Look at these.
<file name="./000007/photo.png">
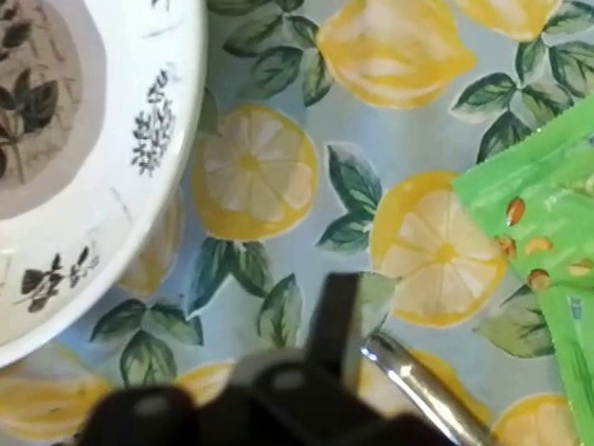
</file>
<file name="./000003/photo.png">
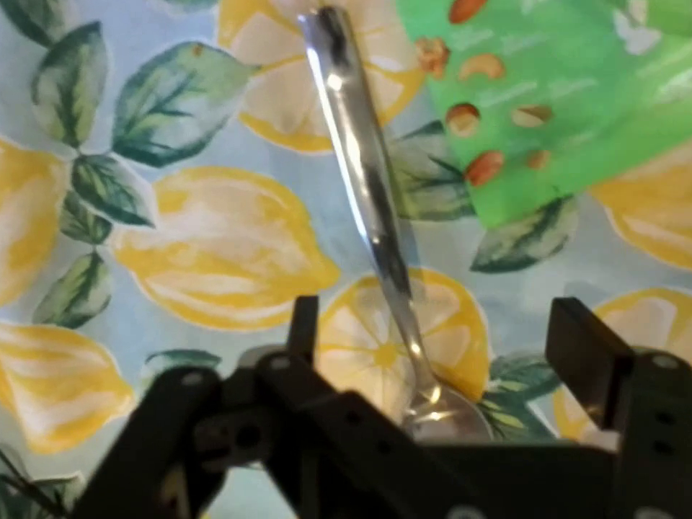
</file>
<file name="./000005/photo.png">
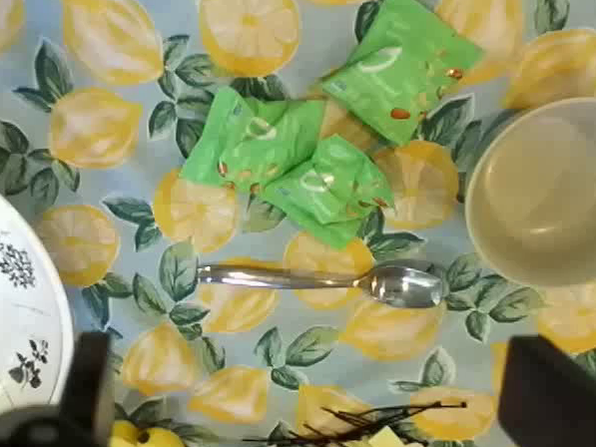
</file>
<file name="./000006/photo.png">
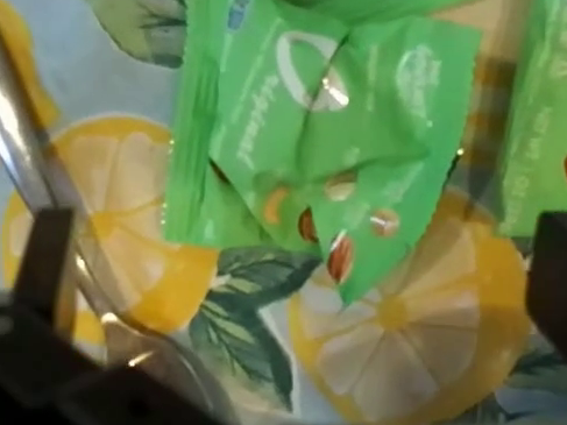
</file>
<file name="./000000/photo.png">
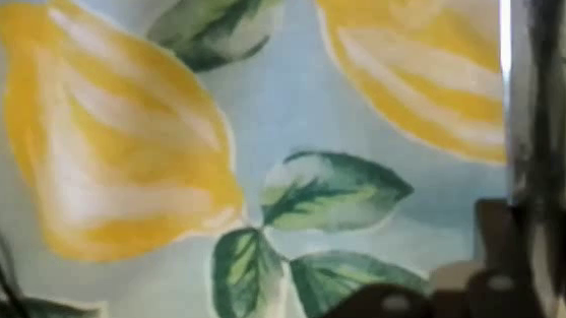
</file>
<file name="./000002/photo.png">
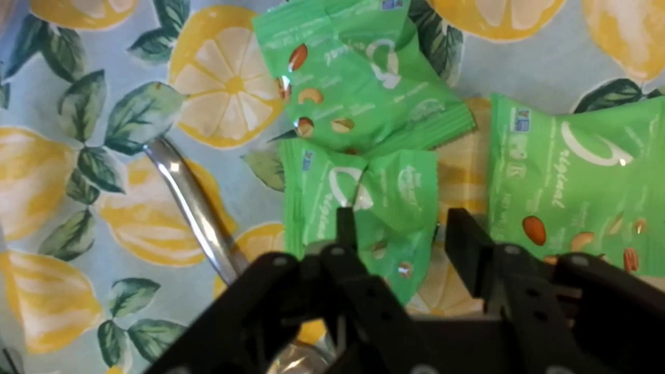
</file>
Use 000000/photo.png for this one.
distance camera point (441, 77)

Roughly 18.1cm.

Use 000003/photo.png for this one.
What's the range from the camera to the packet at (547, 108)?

Somewhere near 16.4cm.

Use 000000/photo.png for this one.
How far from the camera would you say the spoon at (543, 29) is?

About 14.8cm.

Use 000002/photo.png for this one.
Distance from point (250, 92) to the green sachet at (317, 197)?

Around 8.0cm, point to point.

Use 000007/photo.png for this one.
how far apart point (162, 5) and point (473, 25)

About 16.9cm, straight-line.

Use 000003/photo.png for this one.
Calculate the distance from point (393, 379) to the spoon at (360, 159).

Just about 8.9cm.

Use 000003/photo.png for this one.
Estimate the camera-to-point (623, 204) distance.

18.1cm from the camera.

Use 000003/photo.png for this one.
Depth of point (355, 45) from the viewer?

Its depth is about 17.5cm.

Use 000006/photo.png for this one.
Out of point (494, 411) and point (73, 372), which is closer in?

Point (73, 372), it seems.

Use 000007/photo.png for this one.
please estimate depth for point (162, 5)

43.6cm or so.

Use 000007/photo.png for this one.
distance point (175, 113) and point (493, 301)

19.4cm

